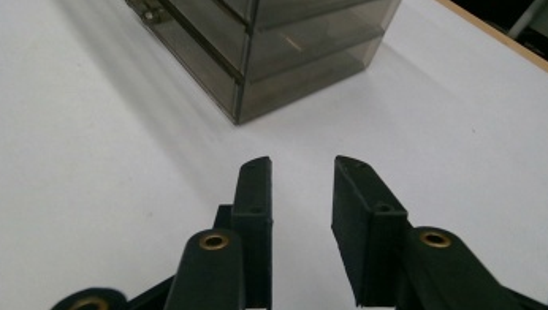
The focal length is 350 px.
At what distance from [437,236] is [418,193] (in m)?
0.160

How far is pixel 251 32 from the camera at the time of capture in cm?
16.7

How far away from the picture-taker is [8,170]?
17.4 centimetres

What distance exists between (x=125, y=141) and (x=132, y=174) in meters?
0.024

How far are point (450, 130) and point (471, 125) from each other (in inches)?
0.89

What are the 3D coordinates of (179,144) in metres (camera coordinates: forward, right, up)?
(0.205, -0.056, 0.006)

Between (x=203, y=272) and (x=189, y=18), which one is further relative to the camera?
(x=189, y=18)

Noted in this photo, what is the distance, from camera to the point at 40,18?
0.249 m

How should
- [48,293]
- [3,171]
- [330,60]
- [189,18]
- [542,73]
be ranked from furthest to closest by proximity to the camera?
[542,73], [330,60], [189,18], [3,171], [48,293]

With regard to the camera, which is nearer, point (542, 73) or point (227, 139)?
point (227, 139)

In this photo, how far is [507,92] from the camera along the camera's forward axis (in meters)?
0.309

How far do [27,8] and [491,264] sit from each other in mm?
355

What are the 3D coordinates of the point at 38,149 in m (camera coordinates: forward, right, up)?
(0.185, -0.127, 0.003)

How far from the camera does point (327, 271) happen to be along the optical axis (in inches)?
6.90

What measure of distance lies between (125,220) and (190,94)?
0.319 ft

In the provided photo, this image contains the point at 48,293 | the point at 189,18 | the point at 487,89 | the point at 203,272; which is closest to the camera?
the point at 203,272

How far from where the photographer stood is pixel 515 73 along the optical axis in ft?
1.089

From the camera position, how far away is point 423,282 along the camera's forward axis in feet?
0.198

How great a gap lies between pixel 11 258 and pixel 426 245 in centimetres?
17.0

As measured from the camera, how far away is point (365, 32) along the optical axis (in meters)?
0.239

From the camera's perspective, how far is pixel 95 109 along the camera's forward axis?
0.208 metres

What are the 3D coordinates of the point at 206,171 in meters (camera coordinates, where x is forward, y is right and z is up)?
(0.197, -0.038, -0.010)

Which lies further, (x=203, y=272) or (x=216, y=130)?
(x=216, y=130)
